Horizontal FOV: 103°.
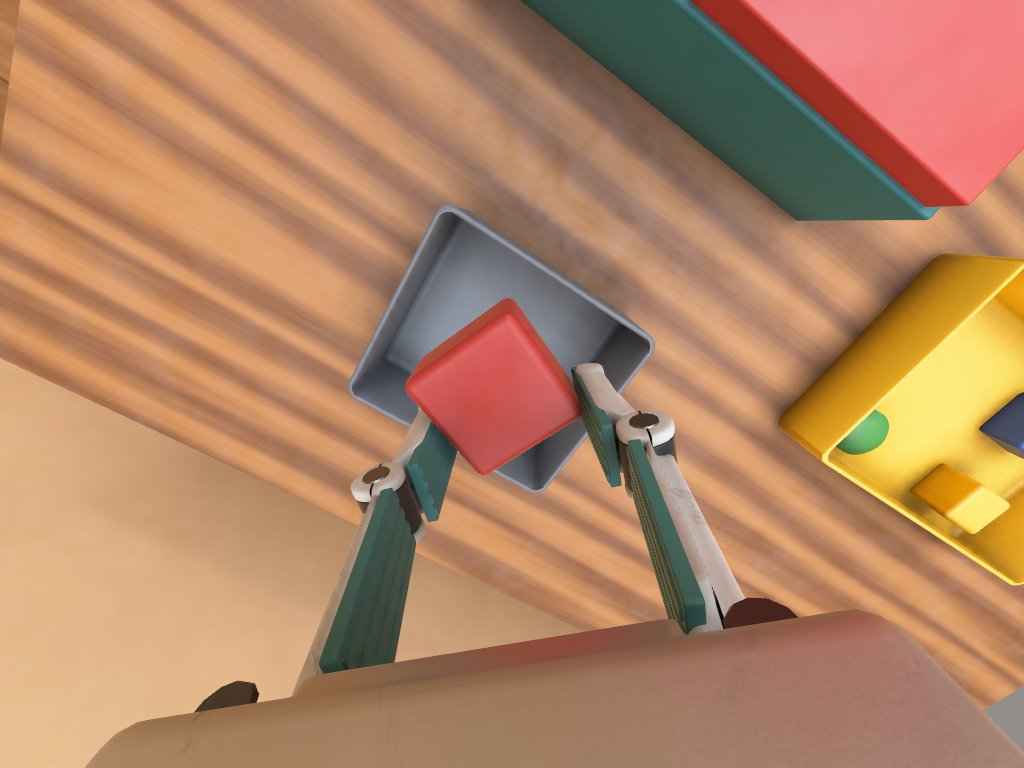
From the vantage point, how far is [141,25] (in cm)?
30.2

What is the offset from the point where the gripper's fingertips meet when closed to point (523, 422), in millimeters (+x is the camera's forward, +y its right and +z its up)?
(-18, 3, 2)

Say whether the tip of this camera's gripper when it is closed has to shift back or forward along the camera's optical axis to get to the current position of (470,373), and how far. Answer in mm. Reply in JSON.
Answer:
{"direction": "back", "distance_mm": 25}

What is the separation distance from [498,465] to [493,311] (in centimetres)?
6.0

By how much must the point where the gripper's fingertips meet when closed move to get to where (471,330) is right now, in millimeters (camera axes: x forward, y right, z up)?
(-20, -16, 36)

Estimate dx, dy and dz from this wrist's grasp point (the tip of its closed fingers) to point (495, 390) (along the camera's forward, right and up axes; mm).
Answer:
(-23, -7, 14)

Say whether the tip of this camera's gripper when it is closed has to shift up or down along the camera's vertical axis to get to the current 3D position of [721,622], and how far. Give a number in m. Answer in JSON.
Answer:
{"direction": "down", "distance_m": 0.025}

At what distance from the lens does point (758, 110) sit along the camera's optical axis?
0.24 m

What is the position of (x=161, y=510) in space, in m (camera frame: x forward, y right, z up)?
(0.712, -0.611, -0.221)

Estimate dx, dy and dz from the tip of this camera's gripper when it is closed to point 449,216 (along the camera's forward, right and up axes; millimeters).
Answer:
(127, -47, 139)

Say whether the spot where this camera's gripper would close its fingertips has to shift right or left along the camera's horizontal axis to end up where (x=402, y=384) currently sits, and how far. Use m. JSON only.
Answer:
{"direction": "left", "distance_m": 0.100}

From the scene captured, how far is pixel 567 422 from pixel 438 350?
0.191 ft

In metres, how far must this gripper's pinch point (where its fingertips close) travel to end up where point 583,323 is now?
0.23

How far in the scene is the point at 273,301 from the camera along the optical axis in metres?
0.38

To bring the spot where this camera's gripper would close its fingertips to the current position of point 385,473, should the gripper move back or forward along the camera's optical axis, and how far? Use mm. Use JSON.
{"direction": "back", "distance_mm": 43}

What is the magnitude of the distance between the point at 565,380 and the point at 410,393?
59 mm

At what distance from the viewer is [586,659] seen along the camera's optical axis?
46mm

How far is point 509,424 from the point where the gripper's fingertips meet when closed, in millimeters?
18

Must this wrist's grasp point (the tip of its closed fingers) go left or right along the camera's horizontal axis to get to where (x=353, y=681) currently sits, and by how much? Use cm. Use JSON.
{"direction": "left", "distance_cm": 2.3}

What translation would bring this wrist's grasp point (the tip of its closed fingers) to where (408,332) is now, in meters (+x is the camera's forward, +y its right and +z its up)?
(0.210, -0.098, 0.064)
